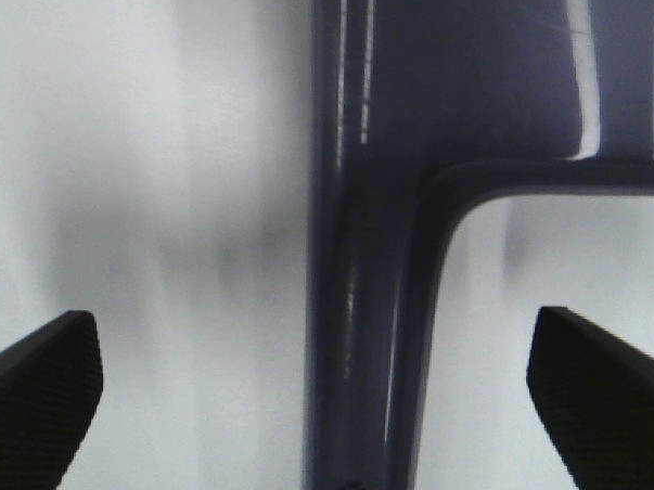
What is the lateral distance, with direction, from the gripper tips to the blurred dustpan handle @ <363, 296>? Right by 1.5 cm.
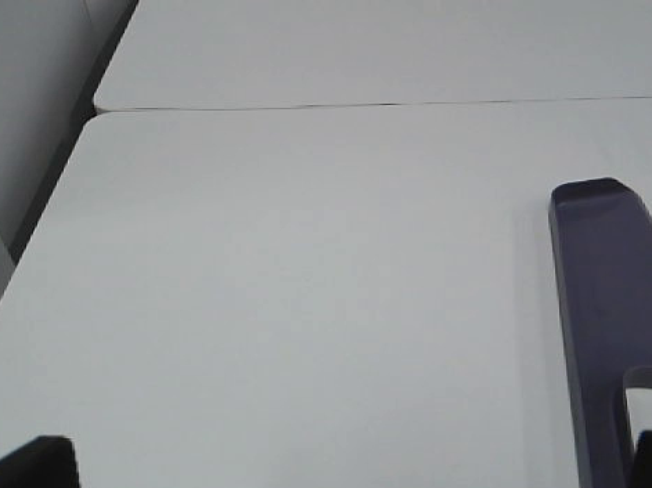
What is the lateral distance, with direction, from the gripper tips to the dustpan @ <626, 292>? Right by 20.0 cm.
